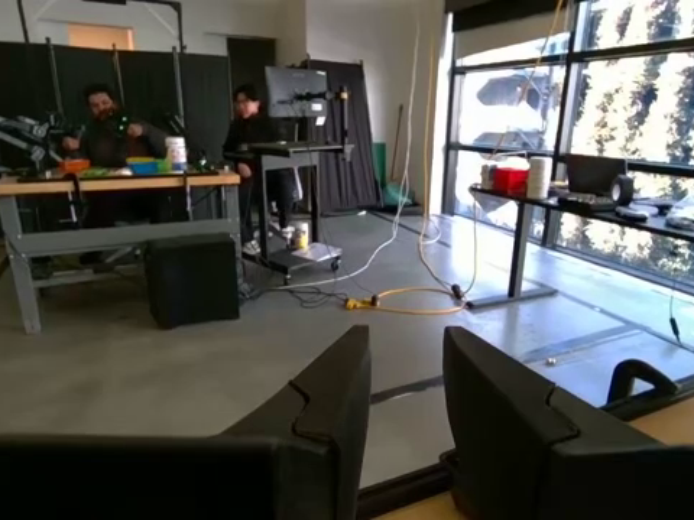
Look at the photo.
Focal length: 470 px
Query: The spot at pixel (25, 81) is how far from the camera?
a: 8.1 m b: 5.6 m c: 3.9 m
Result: c: 3.9 m
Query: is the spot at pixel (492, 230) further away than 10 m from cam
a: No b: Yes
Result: a: No
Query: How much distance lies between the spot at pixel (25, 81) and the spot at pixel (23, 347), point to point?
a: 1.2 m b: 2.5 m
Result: b: 2.5 m
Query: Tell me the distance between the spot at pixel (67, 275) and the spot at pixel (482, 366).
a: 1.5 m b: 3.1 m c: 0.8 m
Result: b: 3.1 m
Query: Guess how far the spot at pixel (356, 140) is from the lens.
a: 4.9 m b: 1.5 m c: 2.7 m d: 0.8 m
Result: a: 4.9 m
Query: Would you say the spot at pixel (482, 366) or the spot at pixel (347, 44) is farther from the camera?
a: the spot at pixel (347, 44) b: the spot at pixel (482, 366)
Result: a: the spot at pixel (347, 44)
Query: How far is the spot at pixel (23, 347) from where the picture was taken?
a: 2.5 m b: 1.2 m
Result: a: 2.5 m
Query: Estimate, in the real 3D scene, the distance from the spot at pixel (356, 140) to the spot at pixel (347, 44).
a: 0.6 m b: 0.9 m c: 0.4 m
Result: b: 0.9 m
